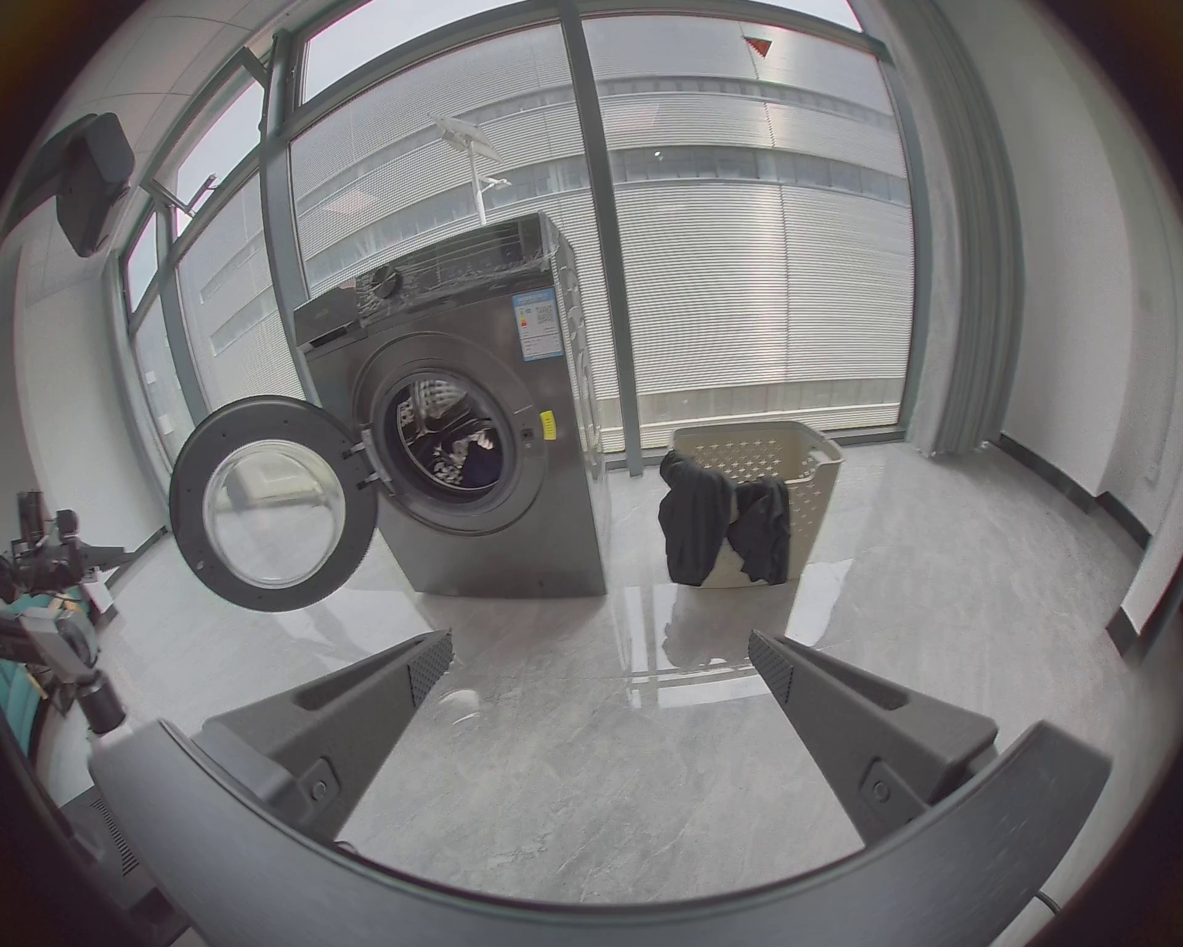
The width of the dark garment near (696,508) is 0.142 meters.
Depth comparison of the dark garment near (696,508) and the basket: the farther is the basket.
